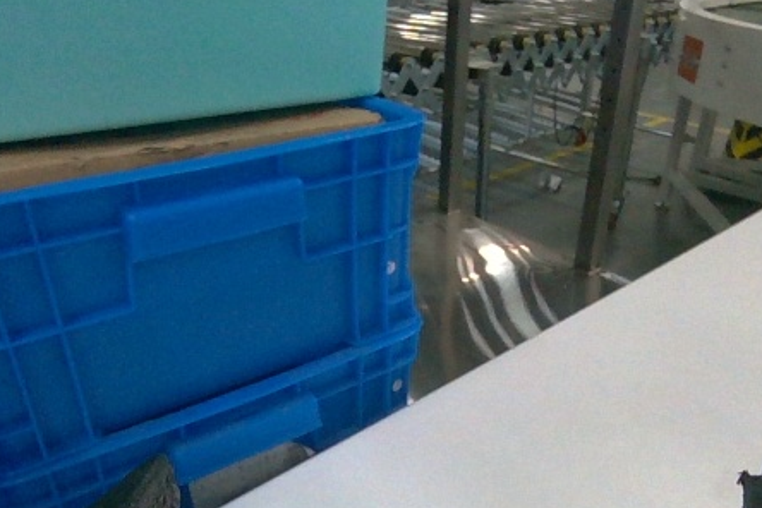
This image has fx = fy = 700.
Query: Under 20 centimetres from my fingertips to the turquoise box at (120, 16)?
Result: no
